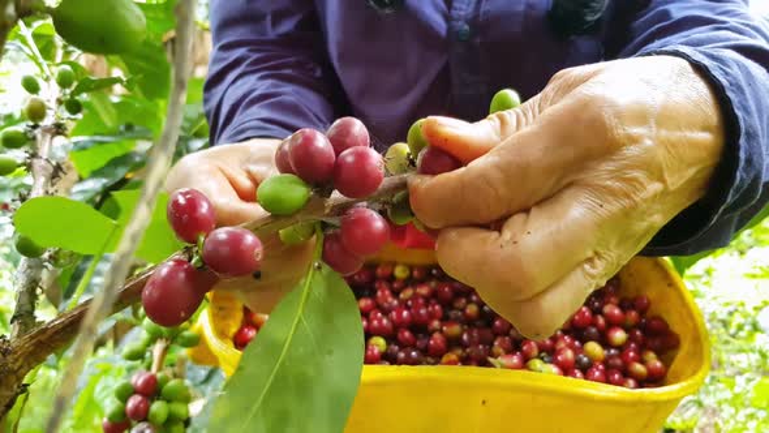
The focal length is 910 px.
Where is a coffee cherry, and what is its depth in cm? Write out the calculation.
Position in the image: (174, 292)
Edges: (150, 318), (196, 269)
Apparent size = sqrt((196 - 150)**2 + (318 - 269)**2) = 67 px
Real size ~ 1.5 cm
Distance from the camera = focal length * real size / apparent size = 910 * 1.5 / 67 = 20.4 cm
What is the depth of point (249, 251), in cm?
20.3
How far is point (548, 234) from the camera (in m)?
0.250
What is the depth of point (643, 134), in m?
0.254
